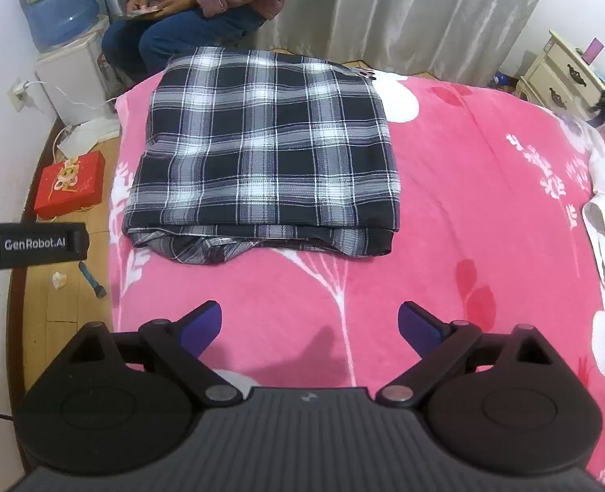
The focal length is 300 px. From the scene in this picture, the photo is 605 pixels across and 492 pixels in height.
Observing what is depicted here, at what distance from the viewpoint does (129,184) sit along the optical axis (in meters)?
0.269

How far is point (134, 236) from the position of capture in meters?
0.237

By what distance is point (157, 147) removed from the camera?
247mm

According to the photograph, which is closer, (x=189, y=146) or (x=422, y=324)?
(x=422, y=324)

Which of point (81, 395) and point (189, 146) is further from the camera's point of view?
point (189, 146)

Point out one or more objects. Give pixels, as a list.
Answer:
- white cloth (603, 227)

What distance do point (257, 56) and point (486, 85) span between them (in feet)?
4.912

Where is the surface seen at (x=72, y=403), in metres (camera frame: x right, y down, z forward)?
(-0.054, 0.035, 0.046)

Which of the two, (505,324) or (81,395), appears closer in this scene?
(81,395)

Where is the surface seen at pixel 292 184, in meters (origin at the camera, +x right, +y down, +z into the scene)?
(-0.009, -0.052, 0.248)

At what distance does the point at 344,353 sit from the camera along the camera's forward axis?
228mm

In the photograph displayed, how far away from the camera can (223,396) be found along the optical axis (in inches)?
2.33

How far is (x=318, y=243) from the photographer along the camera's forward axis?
0.252 meters

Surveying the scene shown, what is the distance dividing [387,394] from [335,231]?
19.3 centimetres

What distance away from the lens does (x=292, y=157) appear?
256 millimetres

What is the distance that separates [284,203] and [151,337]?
0.175 m

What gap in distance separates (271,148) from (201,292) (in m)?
0.140

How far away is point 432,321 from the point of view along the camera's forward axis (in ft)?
0.324
